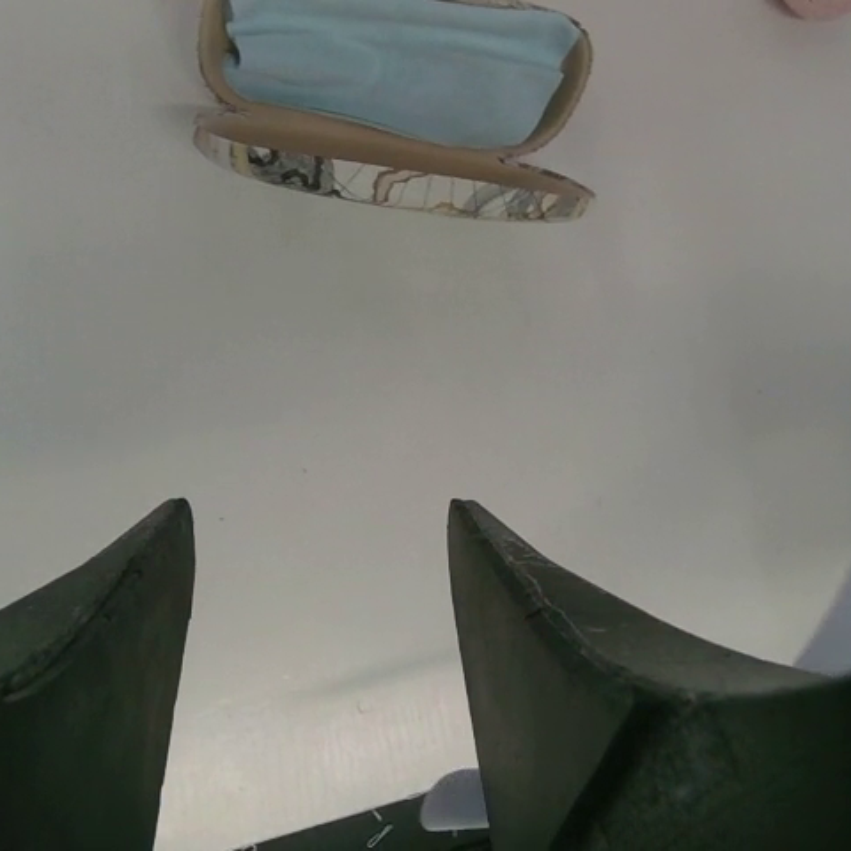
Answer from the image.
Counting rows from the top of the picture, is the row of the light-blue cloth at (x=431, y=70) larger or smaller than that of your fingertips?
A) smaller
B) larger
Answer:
A
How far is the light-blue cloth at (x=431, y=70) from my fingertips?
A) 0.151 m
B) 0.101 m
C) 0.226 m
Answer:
C
